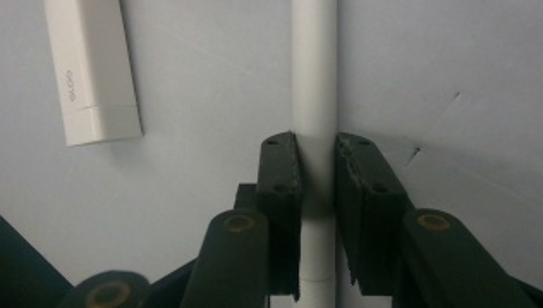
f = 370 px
distance pixel (256,102) to the slim white pen at (315,40):
4 centimeters
the slim white pen at (315,40) camera range:
9 centimeters
pixel (177,258) depth:
14 centimeters
pixel (256,102) depth value:
12 centimeters
pixel (85,260) depth value:
16 centimeters
pixel (487,245) range from camera:
9 centimeters
depth to pixel (327,36):
9 centimeters
